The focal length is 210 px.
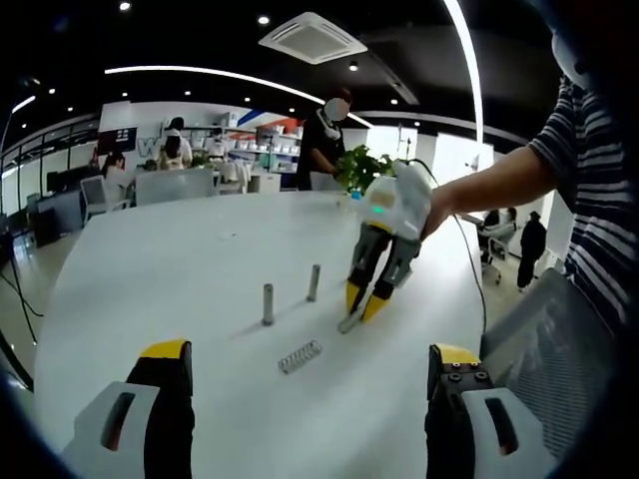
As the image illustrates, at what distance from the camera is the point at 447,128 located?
3.956m

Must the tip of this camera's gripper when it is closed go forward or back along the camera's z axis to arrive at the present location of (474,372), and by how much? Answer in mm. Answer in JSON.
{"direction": "back", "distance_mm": 53}

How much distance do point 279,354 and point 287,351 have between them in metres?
0.010

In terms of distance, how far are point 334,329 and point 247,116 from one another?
570.8 cm

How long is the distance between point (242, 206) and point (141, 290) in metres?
0.664

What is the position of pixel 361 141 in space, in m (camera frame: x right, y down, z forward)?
(1.381, -3.193, 5.653)

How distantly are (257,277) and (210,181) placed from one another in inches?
36.33

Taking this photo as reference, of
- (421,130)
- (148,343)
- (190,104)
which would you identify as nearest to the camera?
(148,343)

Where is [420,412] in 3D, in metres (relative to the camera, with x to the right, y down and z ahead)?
(0.105, 0.165, 0.143)

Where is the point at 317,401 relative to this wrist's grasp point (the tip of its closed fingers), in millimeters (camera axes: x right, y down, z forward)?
(-2, 86, 44)

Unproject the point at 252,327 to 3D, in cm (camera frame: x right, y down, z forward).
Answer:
(-8.0, 10.0, 24.3)

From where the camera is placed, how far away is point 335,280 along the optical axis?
14.88 inches

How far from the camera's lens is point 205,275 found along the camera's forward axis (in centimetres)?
33.1

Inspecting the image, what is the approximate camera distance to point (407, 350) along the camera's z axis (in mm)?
228

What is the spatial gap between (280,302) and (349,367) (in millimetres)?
141

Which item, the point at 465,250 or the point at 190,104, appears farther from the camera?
the point at 190,104

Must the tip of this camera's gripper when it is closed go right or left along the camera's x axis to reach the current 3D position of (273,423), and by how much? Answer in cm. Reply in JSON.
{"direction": "left", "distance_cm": 4.0}

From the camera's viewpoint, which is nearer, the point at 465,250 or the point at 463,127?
the point at 465,250

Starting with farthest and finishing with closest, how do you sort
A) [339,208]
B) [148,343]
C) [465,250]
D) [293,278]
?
[339,208], [465,250], [293,278], [148,343]

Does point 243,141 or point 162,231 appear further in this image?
point 243,141

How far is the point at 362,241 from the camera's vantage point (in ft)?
0.898

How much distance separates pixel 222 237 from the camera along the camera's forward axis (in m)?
0.502

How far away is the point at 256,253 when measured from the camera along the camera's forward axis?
438 mm

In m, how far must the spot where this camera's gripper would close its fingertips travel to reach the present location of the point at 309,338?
0.135

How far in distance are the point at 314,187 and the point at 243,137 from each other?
404.8cm

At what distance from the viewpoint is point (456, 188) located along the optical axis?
0.766ft

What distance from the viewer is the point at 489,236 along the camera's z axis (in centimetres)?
238.2
